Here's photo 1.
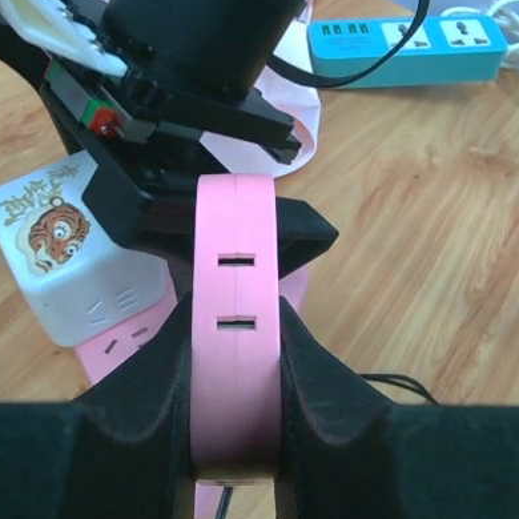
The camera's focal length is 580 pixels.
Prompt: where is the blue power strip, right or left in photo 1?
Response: right

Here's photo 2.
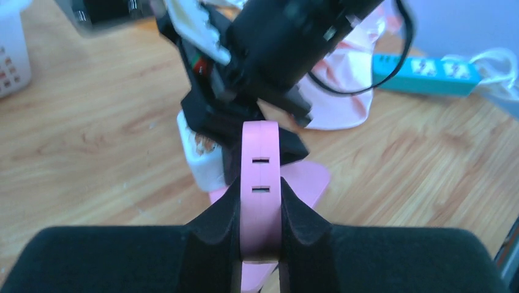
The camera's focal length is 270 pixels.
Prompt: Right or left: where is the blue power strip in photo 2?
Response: right

